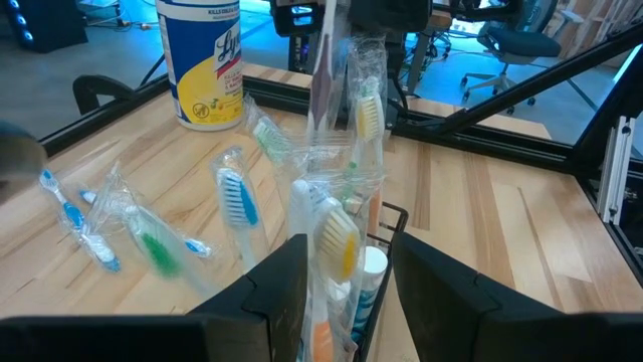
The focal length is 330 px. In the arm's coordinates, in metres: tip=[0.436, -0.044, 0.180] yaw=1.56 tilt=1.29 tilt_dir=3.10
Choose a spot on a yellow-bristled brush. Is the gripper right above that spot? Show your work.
Yellow-bristled brush: at (338, 241)
Where the gripper would land: (353, 240)
Gap right in the picture ≈ -0.006 m
Gap up in the picture ≈ 0.000 m
Picture right, in the arm's axes = (cos(yaw), sin(yaw)) = (cos(1.56), sin(1.56)) = (0.011, 1.000)
Picture up, in the arm's axes = (-sin(yaw), cos(yaw)) = (-1.000, 0.011)
Move = gap right * picture right + gap up * picture up = -0.006 * (0.011, 1.000) + 0.000 * (-1.000, 0.011) = (0.000, -0.006) m
Target = tip + move = (0.436, -0.044) + (0.000, -0.006) = (0.436, -0.050) m
Distance to move = sqrt(0.000^2 + (-0.006)^2) = 0.006 m
Lined up (within 0.02 m)? 0.006 < 0.02, so yes
